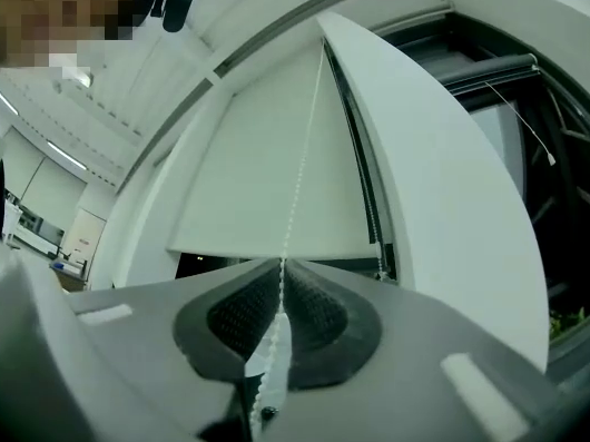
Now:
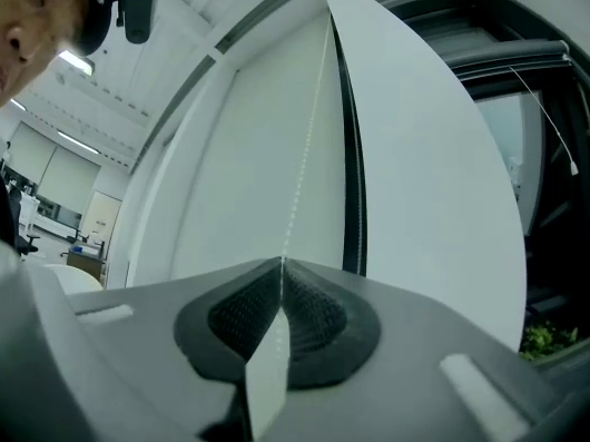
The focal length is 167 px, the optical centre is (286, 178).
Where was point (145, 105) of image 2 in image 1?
[138, 124]
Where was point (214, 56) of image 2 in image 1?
[212, 79]
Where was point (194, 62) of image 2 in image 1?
[192, 85]
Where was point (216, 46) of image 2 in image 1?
[214, 70]
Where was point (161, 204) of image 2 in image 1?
[155, 219]
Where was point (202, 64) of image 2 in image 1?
[199, 86]
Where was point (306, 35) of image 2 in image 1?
[300, 62]
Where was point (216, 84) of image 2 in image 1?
[213, 105]
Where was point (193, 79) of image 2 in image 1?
[189, 101]
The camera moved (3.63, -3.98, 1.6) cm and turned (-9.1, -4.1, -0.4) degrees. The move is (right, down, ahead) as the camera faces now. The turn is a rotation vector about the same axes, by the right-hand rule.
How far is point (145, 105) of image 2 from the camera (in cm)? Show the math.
Match in image 1: (138, 124)
Lens distortion: too large to triangulate
Depth by eye ≈ 172.5 cm
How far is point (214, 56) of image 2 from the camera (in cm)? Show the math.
Match in image 1: (212, 79)
Lens distortion: too large to triangulate
Depth by eye ≈ 103.1 cm
